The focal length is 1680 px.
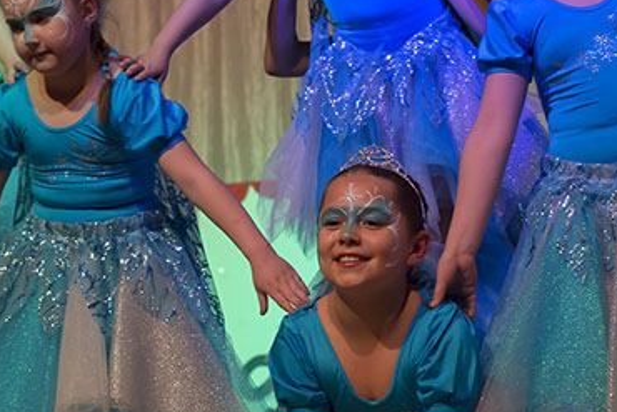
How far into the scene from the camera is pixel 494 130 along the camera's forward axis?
2953 millimetres

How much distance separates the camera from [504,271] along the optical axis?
10.6ft

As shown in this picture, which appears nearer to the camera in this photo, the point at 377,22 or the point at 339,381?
the point at 339,381

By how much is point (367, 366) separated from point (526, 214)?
17.8 inches

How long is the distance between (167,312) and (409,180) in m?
0.53

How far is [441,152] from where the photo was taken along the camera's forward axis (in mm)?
3215

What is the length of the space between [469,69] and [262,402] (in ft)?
2.52

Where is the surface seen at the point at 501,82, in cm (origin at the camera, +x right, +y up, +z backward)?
(34, 22, -299)

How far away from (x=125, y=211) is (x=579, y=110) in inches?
34.4

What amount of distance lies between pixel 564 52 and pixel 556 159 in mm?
187

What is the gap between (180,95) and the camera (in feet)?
21.1

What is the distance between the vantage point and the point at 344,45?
337 cm

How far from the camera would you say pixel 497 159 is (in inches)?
116

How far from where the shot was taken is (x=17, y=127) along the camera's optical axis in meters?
3.23

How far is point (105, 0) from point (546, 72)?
3.07 feet

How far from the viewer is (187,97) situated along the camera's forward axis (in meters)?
6.41

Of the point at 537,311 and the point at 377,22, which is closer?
the point at 537,311

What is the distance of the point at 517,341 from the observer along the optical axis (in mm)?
2792

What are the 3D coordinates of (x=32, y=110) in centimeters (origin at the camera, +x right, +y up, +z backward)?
(-53, 18, -322)

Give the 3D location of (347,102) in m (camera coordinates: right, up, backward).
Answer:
(0.08, 0.20, -3.28)
